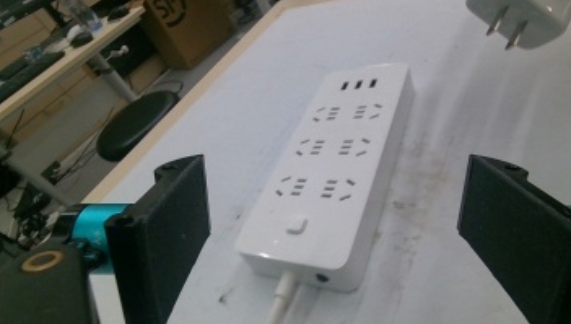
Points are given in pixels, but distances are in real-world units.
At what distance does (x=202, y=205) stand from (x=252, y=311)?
0.159 m

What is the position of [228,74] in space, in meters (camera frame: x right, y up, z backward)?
(-0.090, 0.140, -0.570)

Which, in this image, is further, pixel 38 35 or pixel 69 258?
pixel 38 35

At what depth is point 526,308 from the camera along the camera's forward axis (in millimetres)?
73

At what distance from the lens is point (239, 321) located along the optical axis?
0.234 m

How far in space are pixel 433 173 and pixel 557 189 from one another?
0.077m

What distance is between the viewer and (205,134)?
449mm

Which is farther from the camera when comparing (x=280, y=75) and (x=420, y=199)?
(x=280, y=75)

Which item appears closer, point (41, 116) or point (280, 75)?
point (280, 75)

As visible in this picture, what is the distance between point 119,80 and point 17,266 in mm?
2184

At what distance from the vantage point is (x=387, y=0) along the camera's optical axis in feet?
1.767

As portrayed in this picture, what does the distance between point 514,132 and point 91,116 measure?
85.25 inches

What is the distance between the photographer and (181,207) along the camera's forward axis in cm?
8.8

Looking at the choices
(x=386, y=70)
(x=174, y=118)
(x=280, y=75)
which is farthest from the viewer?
(x=174, y=118)

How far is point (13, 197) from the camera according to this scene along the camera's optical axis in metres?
2.469

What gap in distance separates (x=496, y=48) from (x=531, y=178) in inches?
7.03

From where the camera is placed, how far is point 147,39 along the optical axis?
3064 mm

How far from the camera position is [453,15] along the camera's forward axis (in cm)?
42.4

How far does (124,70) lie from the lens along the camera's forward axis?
2958 mm

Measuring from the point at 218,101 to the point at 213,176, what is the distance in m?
0.171

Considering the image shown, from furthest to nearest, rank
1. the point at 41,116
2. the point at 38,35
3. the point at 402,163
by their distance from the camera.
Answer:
the point at 38,35, the point at 41,116, the point at 402,163

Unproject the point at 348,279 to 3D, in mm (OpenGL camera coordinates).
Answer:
(38, -71, -209)

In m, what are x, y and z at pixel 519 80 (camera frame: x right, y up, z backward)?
(0.202, 0.070, -0.295)
